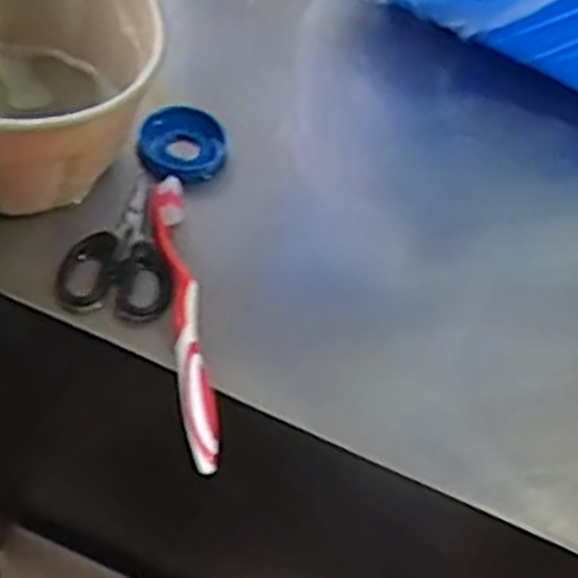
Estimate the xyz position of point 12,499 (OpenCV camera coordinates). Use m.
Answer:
(-0.231, 0.176, 0.731)

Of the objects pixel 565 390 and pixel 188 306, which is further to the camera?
pixel 565 390

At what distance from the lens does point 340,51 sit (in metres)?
0.711

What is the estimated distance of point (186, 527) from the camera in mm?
717

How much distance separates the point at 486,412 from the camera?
51.7 centimetres

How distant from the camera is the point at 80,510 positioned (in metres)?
0.729

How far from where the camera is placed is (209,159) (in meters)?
0.563

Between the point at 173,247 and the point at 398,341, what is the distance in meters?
0.147

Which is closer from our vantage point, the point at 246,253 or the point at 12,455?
the point at 246,253

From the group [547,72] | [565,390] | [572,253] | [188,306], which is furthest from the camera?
[547,72]

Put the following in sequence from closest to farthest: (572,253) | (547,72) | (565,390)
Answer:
(565,390), (572,253), (547,72)

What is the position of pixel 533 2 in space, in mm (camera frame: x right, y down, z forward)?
(163, -191, 590)

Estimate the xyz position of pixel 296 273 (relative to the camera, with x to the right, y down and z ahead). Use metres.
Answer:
(0.004, -0.010, 0.559)

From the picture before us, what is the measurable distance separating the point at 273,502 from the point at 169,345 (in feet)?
0.854

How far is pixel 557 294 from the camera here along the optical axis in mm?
586

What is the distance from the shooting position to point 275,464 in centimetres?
68.0

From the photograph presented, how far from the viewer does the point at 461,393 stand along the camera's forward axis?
0.523 metres

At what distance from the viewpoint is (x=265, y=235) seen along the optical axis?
1.892ft

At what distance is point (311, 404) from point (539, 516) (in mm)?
130

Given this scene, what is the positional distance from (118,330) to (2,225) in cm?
10.8

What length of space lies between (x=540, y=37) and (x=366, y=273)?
224 mm

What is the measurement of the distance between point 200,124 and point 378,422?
22.6cm

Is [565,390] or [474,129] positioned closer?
[565,390]
